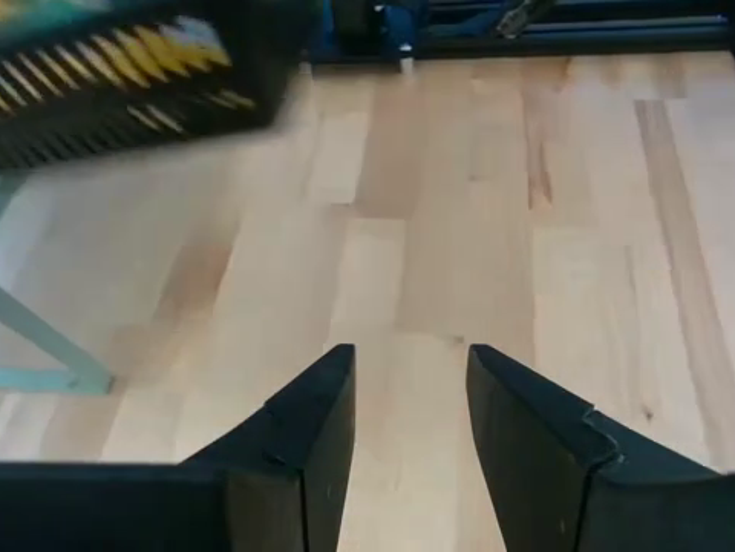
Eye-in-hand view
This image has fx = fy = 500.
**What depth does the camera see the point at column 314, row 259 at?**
~38.8 centimeters

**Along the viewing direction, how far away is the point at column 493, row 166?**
~41.8 centimeters

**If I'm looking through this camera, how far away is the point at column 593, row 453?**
~6.2 centimeters

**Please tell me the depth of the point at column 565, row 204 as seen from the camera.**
~38.7 centimeters

